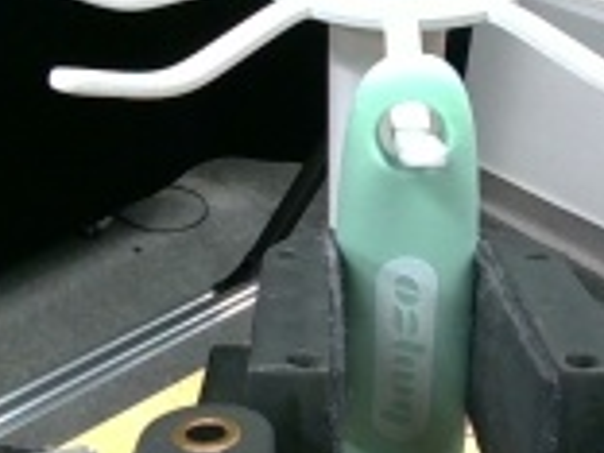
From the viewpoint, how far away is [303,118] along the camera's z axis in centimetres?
191.3

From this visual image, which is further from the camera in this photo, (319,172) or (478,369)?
(319,172)

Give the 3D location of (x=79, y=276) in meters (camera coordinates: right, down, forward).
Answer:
(-0.447, 0.103, 1.714)

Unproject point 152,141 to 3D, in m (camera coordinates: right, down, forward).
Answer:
(-0.287, -0.164, 1.648)

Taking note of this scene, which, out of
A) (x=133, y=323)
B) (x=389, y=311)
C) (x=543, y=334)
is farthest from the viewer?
(x=133, y=323)

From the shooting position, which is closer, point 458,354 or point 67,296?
point 458,354

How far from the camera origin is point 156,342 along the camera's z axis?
146.7 cm

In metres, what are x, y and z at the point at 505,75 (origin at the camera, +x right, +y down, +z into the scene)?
(0.420, -0.311, 1.730)

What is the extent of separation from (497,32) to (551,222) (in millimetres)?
415

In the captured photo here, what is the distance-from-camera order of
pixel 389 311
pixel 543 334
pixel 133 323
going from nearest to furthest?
pixel 543 334, pixel 389 311, pixel 133 323

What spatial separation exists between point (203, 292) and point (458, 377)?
157.4cm

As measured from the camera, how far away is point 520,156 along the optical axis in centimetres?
178.4

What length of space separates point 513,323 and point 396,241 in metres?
0.02

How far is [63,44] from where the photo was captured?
141.0 centimetres

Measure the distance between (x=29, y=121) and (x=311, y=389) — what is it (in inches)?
56.83

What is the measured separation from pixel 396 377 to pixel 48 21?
1.37 metres

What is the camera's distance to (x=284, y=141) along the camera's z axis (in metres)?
1.91

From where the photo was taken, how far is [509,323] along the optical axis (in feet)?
0.28

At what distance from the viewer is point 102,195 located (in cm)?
162.2

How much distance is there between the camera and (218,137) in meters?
1.76

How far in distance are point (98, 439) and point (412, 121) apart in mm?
547

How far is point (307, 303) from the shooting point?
3.44 inches
